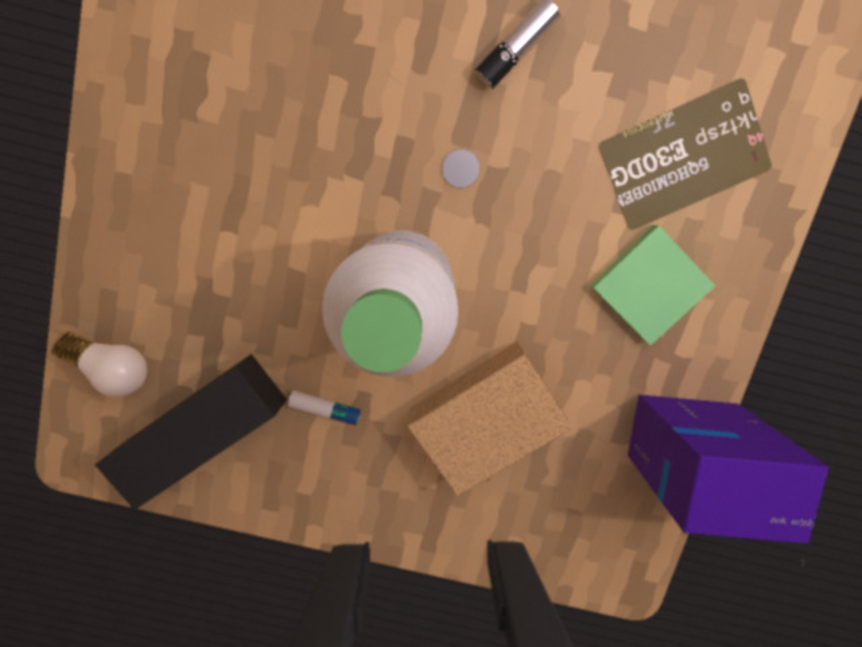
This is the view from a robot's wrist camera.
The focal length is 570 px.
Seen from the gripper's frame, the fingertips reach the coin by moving 0.8in right, 3.1in up and 9.5in forward.
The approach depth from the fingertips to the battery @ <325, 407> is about 9.3in.
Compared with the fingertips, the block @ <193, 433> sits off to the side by 5.4in left.
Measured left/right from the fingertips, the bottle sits 0.6in left.
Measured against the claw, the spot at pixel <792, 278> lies right.
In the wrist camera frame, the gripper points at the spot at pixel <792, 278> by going up.
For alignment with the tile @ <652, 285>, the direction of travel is right.
